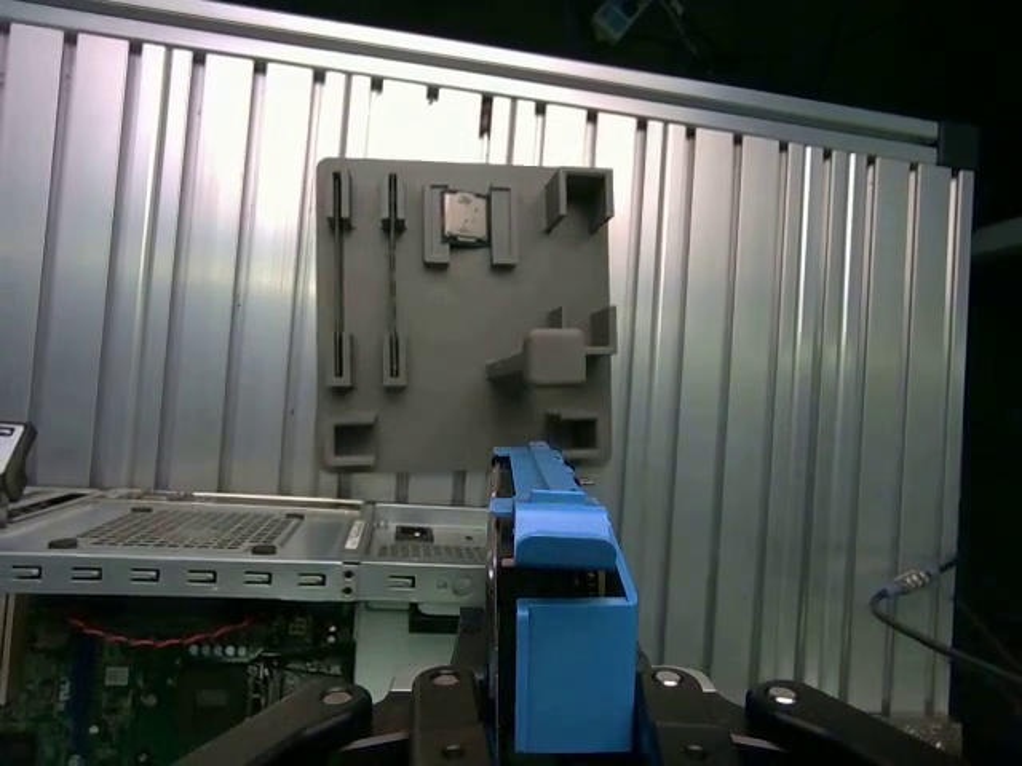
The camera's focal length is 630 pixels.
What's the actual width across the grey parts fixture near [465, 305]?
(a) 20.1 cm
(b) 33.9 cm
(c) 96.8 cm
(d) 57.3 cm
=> a
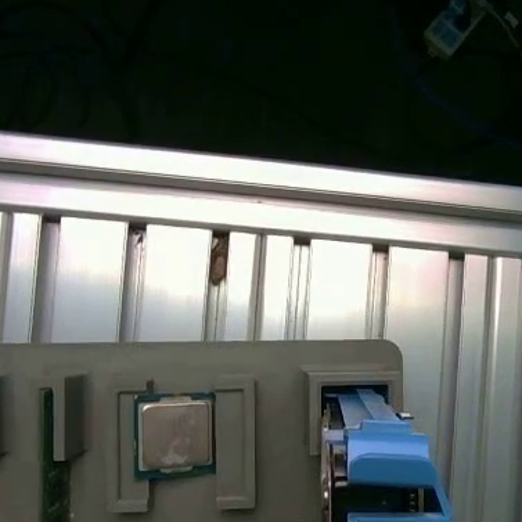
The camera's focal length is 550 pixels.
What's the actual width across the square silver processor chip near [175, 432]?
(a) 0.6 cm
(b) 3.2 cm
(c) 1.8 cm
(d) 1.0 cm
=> b
